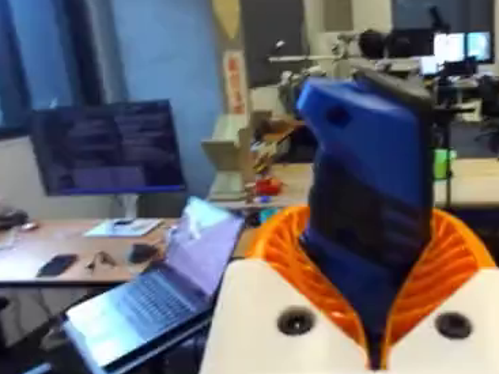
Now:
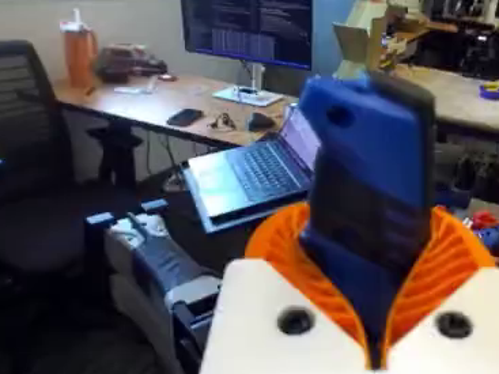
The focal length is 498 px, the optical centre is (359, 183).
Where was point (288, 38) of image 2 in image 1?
[157, 164]
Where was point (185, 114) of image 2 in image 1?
[57, 262]
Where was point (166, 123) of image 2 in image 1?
[35, 275]
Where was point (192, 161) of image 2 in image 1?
[71, 310]
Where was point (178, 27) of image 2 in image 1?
[33, 174]
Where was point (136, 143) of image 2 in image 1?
[2, 306]
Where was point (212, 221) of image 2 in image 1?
[106, 370]
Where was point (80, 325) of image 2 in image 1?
out of view
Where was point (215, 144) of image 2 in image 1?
[95, 287]
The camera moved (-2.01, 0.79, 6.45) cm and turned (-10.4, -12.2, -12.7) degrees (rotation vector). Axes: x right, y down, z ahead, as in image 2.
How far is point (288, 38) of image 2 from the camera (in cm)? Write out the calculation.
Same point in image 1: (157, 164)
Lens distortion: small
Without the rotation = (157, 164) rotated by (10.4, 12.2, 12.7) degrees = (286, 44)
Parallax in y = 44 − 38 = 6 px, too small to triangulate
Depth ≈ 188.4 cm
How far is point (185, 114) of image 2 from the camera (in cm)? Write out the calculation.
Same point in image 1: (57, 262)
Lens distortion: small
Without the rotation = (57, 262) rotated by (10.4, 12.2, 12.7) degrees = (188, 118)
Parallax in y = 118 − 114 = 4 px, too small to triangulate
Depth ≈ 181.6 cm
